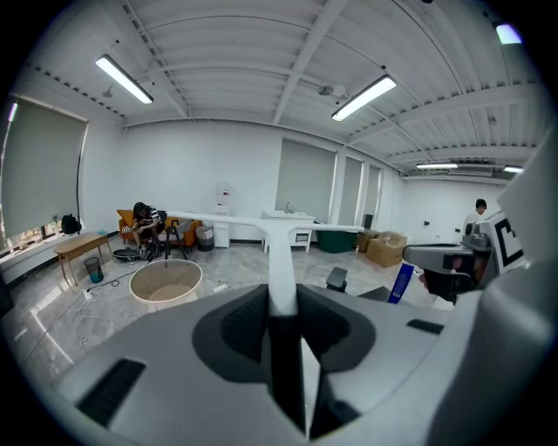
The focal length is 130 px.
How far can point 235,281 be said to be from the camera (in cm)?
155.3

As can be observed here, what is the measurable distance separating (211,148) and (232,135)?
506 millimetres

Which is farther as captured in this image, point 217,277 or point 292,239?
point 292,239

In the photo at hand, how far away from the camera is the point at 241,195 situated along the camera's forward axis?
2.647m

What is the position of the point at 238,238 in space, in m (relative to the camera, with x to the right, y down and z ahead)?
(-0.913, 0.336, 2.811)

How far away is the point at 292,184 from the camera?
2967 millimetres

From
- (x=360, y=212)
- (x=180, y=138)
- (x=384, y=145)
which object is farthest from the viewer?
(x=360, y=212)

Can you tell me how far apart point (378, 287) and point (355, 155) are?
330.7 cm

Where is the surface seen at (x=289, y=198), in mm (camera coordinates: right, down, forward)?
(211, -579, 3010)

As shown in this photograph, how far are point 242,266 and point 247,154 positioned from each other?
218.0cm

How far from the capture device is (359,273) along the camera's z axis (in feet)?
6.449

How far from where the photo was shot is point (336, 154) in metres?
3.076

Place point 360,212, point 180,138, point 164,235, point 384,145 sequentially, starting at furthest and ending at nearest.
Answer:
1. point 360,212
2. point 384,145
3. point 180,138
4. point 164,235

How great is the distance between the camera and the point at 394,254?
218.0 centimetres

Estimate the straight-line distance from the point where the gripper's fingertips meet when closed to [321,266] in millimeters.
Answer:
2280

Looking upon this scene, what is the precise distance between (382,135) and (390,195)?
2.256 meters

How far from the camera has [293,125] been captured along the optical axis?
2388mm

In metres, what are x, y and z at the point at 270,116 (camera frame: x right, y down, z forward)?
(-0.188, -2.195, 2.257)

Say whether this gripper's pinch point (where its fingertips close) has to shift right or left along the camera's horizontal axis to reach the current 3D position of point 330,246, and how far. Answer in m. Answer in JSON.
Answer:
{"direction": "right", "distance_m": 1.093}

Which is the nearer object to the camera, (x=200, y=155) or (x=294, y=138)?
(x=200, y=155)

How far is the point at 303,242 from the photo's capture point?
2734mm

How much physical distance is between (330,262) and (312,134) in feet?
9.568

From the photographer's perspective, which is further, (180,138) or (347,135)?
(347,135)

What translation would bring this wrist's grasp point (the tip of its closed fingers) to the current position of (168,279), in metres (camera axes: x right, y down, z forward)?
(-1.088, 0.494, 0.886)

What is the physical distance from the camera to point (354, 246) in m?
3.109

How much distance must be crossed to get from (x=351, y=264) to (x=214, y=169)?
3314 mm

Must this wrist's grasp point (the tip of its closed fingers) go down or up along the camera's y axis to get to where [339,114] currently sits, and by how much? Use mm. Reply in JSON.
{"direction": "up", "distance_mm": 1697}
